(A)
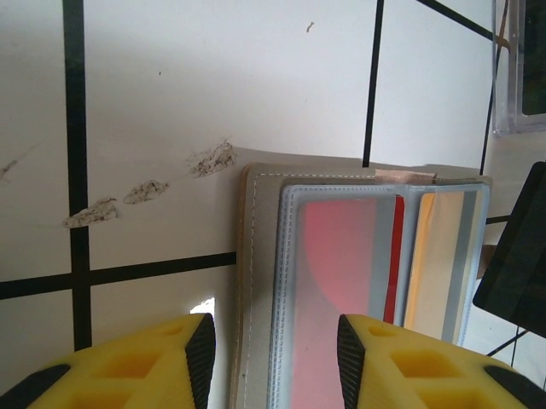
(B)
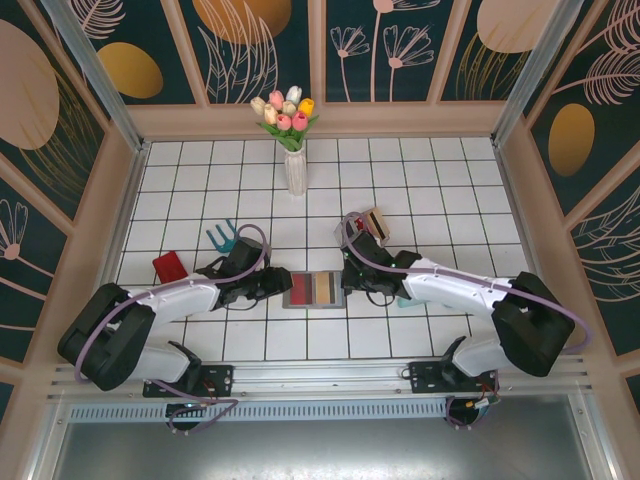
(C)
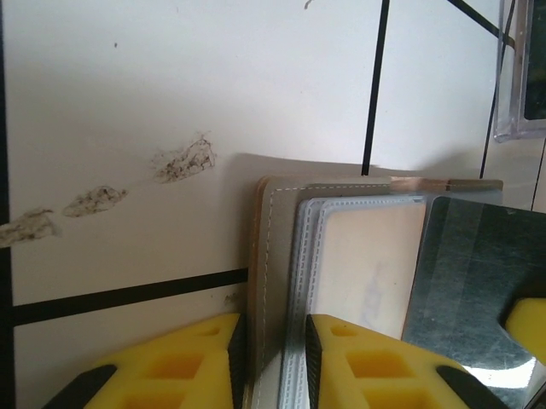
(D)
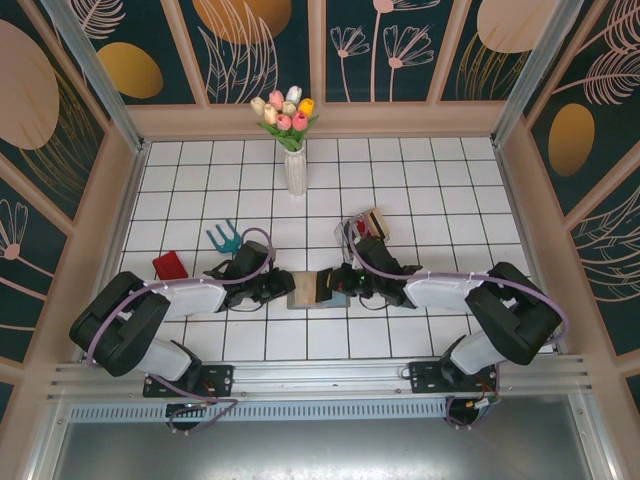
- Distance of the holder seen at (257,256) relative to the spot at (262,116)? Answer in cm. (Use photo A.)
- 4.3cm.
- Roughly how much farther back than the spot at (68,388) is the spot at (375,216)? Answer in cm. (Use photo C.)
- 5.0cm.
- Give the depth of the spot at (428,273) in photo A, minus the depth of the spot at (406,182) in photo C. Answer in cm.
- 3.5cm.
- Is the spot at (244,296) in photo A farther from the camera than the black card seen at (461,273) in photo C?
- No.
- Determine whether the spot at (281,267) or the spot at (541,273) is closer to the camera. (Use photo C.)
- The spot at (281,267).
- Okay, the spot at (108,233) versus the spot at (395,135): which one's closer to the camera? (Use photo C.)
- The spot at (108,233).
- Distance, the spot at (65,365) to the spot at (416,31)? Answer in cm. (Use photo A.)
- 16.2cm.
